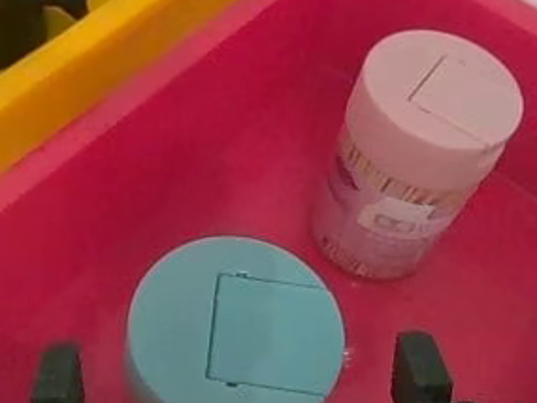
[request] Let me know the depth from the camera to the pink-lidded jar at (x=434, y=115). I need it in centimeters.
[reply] 21.7
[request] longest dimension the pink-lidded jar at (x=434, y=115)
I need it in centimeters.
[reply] 9.0
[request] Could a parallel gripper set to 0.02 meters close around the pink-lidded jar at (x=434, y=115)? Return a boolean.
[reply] false
